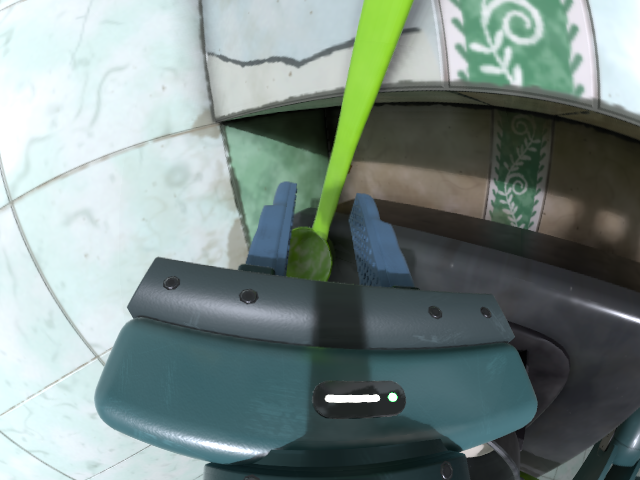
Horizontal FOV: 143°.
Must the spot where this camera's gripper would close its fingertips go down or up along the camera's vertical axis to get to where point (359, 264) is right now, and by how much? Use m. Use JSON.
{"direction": "down", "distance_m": 0.034}

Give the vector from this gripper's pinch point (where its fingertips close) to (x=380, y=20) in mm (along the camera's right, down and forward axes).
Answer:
(25, -79, -66)

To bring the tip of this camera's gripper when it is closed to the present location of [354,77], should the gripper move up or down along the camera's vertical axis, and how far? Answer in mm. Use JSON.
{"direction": "up", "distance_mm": 63}

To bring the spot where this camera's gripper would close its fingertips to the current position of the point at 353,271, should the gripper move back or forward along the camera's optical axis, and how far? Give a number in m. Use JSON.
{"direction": "forward", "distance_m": 0.093}

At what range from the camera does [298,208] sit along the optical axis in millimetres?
384

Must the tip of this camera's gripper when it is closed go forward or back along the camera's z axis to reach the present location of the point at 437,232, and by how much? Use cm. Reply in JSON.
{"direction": "forward", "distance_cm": 6.8}

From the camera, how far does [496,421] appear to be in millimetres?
39

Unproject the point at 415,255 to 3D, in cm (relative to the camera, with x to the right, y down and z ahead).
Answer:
(7.3, 1.2, 18.7)

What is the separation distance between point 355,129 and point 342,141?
14 millimetres

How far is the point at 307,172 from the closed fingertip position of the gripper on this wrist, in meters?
0.241

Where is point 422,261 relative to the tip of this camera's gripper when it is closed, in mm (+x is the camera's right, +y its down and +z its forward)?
(75, 39, 32)

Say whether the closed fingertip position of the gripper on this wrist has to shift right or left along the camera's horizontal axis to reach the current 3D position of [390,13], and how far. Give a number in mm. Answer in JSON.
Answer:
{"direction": "right", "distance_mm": 29}

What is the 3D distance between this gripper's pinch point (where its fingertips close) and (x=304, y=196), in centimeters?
24.1

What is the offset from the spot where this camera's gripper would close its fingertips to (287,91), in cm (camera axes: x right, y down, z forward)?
(-2.6, -8.4, 1.1)

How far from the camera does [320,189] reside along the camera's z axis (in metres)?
0.407

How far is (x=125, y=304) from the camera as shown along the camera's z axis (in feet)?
0.735

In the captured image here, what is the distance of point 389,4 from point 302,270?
0.813 feet

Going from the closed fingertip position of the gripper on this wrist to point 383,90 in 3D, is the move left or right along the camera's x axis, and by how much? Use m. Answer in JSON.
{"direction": "right", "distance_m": 0.031}

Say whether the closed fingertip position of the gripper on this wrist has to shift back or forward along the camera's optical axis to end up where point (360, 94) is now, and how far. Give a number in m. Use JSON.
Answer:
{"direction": "back", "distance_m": 0.032}
